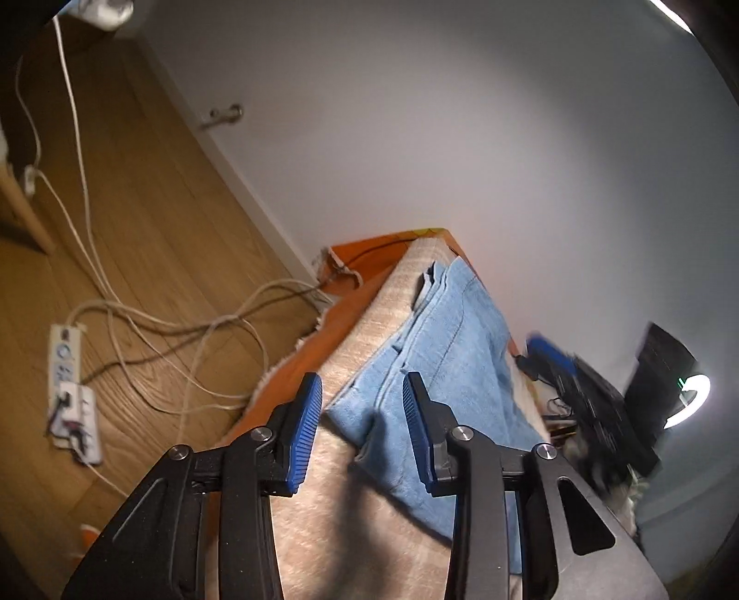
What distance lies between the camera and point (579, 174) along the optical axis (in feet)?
1.043

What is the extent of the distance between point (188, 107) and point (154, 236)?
1.171ft

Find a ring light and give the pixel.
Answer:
[693, 397]

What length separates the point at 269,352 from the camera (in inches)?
20.23

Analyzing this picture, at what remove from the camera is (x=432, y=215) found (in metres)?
0.457

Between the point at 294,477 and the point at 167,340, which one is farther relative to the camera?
the point at 167,340

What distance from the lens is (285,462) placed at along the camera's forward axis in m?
0.068

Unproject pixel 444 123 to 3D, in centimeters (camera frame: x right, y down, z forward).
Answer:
(12.1, -28.3, 36.1)

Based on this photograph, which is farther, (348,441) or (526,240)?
(526,240)

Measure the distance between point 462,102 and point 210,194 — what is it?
49.3cm

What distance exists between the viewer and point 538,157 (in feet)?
1.098

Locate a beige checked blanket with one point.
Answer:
[360,517]

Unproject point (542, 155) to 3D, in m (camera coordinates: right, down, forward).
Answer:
(0.274, -0.232, 0.330)

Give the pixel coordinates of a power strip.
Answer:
[69, 393]

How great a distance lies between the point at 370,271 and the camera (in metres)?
0.536

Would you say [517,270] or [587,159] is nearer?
[587,159]

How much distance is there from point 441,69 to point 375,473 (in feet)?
1.612

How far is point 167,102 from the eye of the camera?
0.402 m

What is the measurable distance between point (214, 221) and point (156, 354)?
278mm

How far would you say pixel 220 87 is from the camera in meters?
0.407
